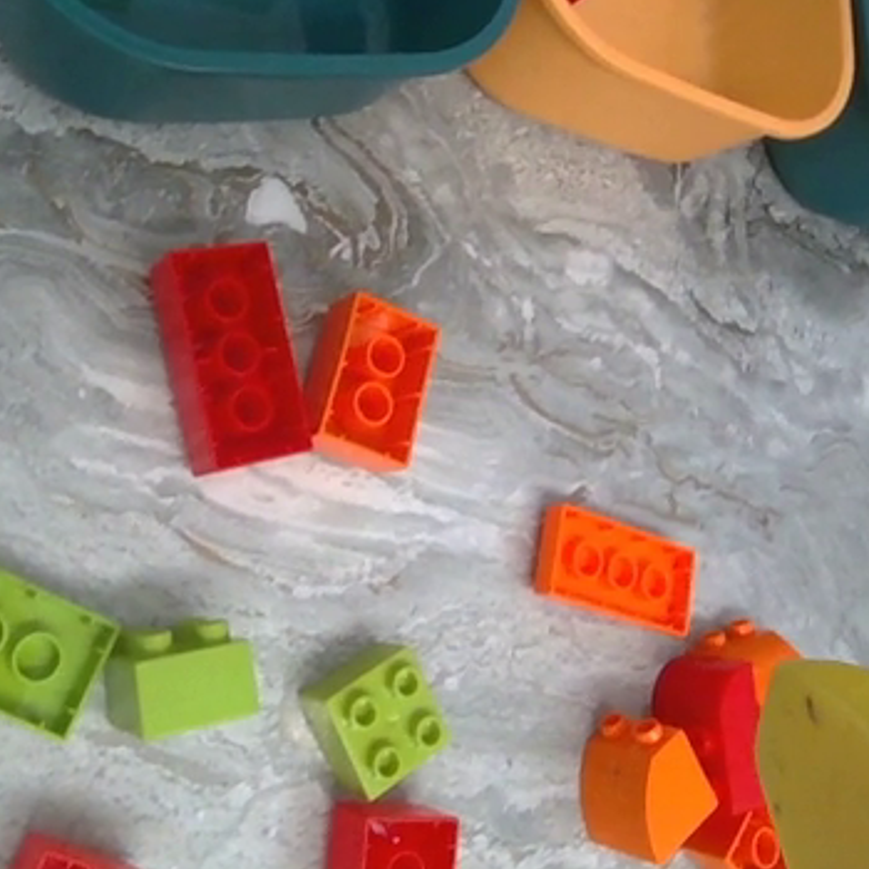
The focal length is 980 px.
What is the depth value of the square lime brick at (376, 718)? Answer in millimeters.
276
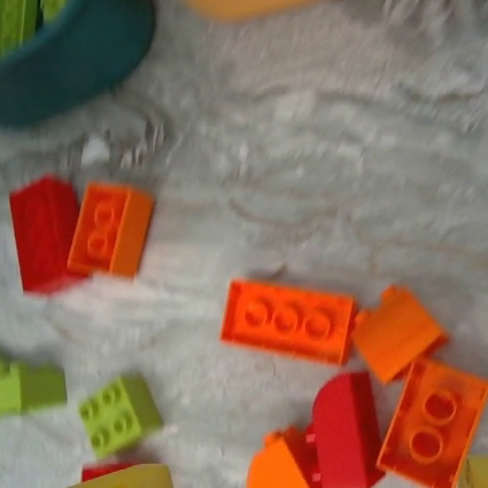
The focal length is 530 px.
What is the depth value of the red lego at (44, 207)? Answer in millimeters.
299
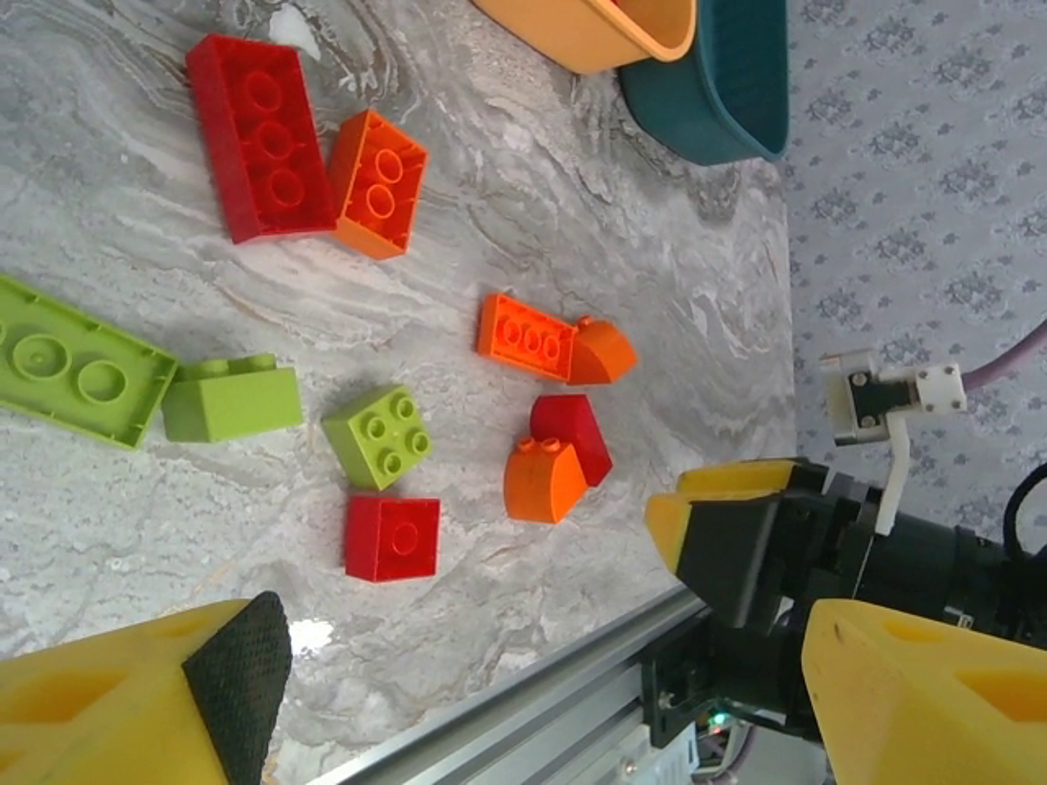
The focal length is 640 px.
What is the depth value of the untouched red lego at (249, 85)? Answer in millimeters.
213
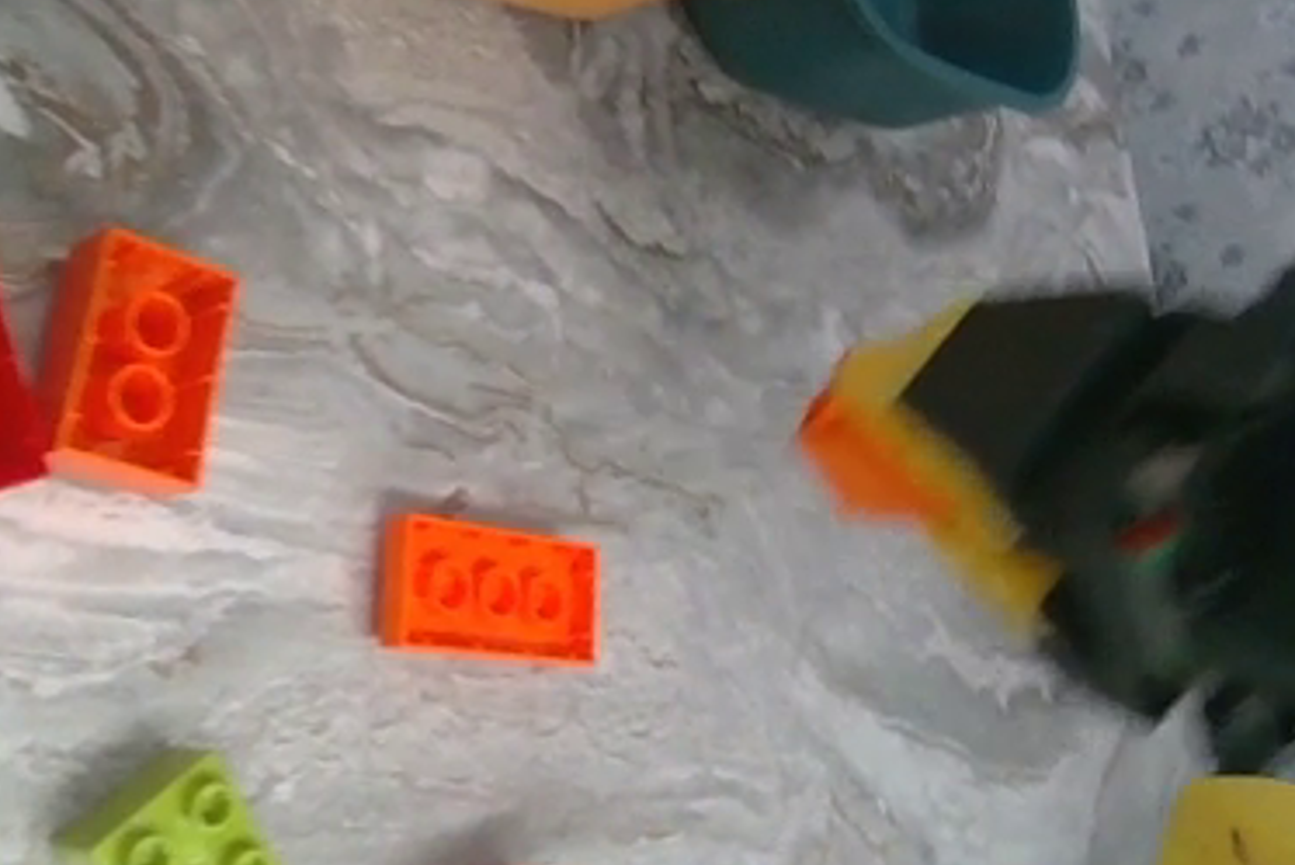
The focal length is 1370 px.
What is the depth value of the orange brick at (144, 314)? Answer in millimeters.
283
